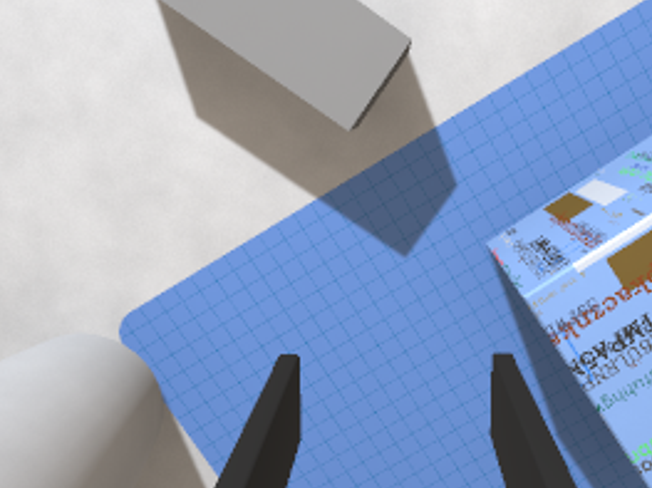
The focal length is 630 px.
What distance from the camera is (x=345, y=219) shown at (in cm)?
25.1

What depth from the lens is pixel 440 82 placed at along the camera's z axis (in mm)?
235

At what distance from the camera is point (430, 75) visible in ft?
0.771

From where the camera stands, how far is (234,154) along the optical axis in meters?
0.251

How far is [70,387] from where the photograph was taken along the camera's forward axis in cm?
22.4
